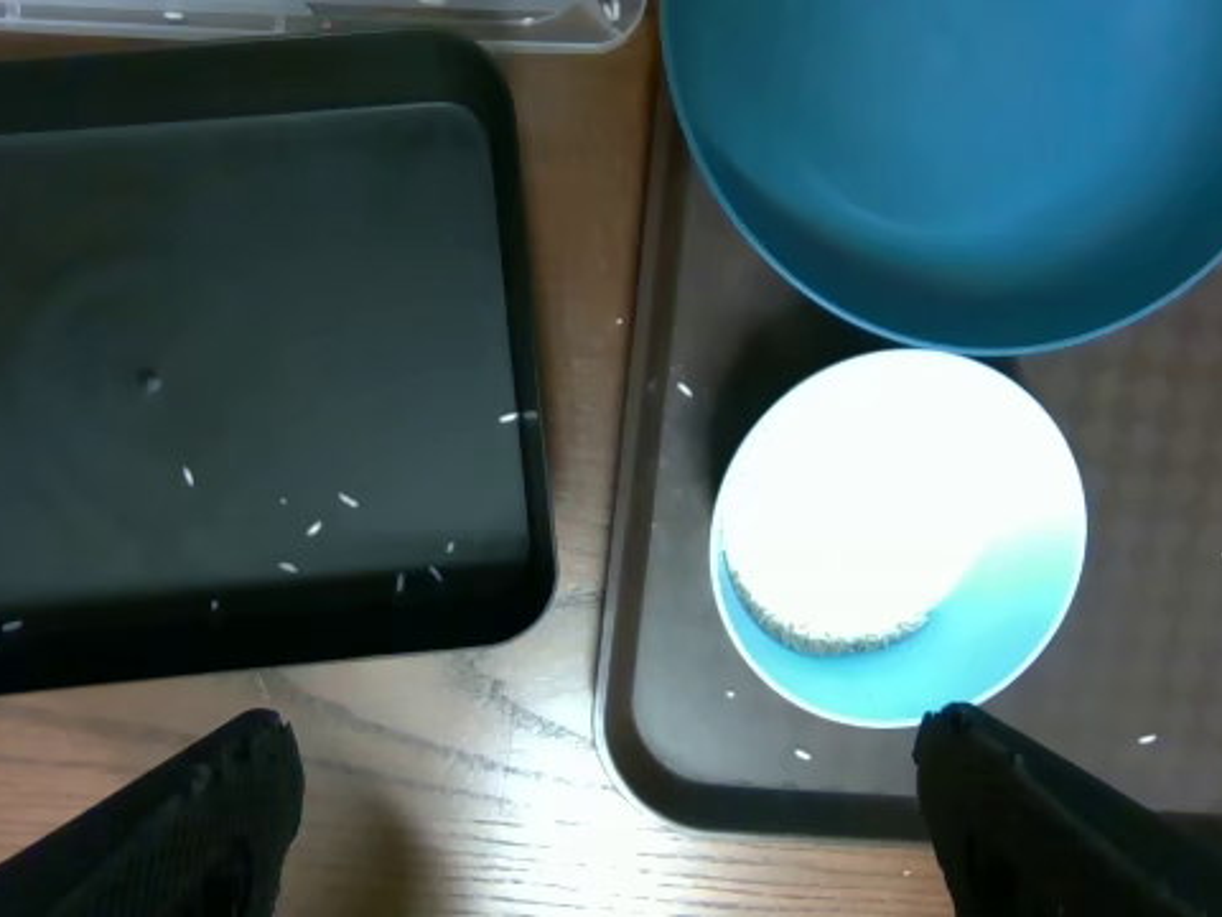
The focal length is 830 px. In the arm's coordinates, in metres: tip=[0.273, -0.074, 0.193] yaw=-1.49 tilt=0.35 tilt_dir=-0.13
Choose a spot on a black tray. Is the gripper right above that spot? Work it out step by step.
Black tray: at (156, 258)
Going straight down, the gripper lands at: (556, 494)
Gap right in the image ≈ -0.135 m
Gap up in the image ≈ 0.080 m
Image right, in the arm's axes = (cos(yaw), sin(yaw)) = (cos(-1.49), sin(-1.49)) = (0.081, -0.997)
Image up, in the arm's axes = (-sin(yaw), cos(yaw)) = (0.997, 0.081)
Move = gap right · image right + gap up · image up = -0.135 · (0.081, -0.997) + 0.080 · (0.997, 0.081) = (0.069, 0.141) m
Goal = tip + move = (0.273, -0.074) + (0.069, 0.141) = (0.342, 0.067) m
Distance to move = √(0.069² + 0.141²) = 0.157 m
Lined up (within 0.02 m)? 0.157 ≥ 0.02, so no
